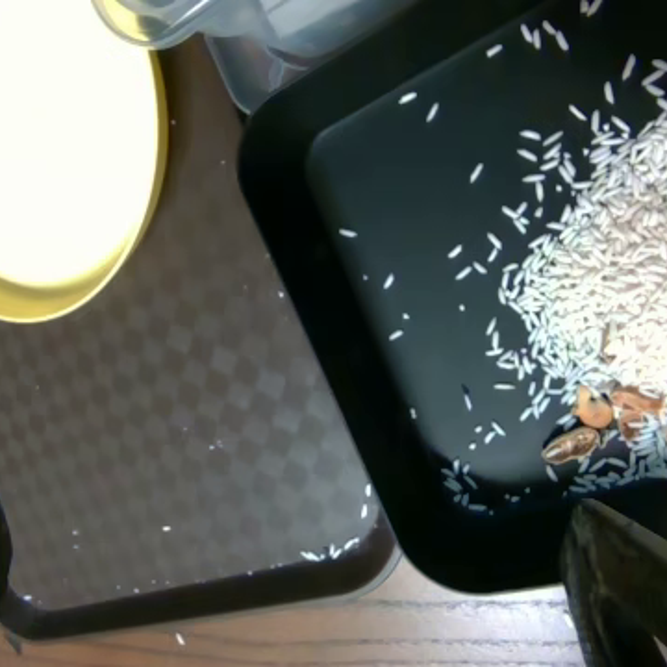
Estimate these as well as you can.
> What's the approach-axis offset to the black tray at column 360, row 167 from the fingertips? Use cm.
16.7 cm
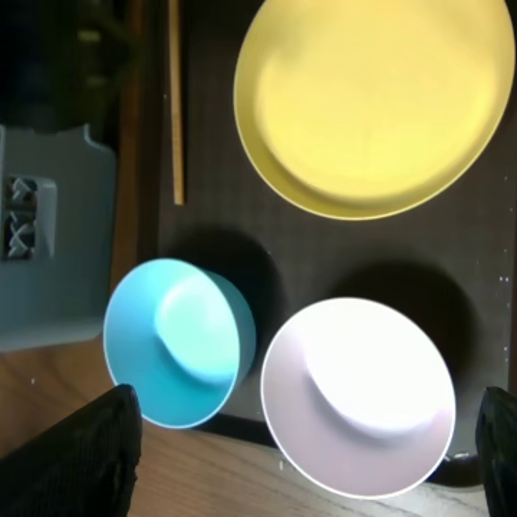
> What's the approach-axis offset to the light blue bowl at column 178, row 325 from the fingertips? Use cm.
25.0 cm
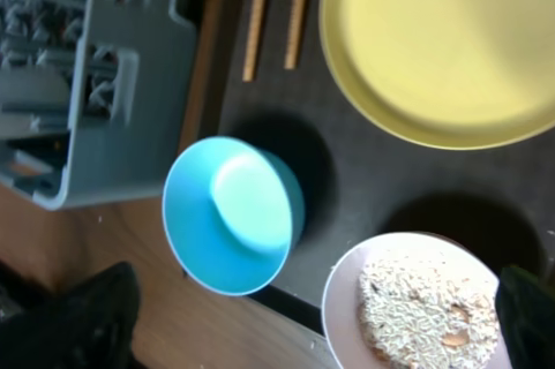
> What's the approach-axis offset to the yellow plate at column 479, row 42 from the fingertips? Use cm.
18.1 cm
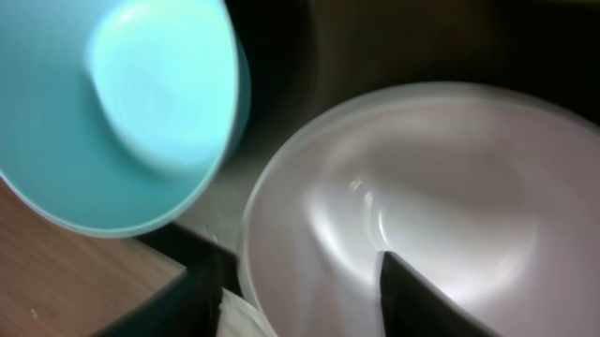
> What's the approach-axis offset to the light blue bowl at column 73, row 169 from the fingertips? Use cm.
6.1 cm
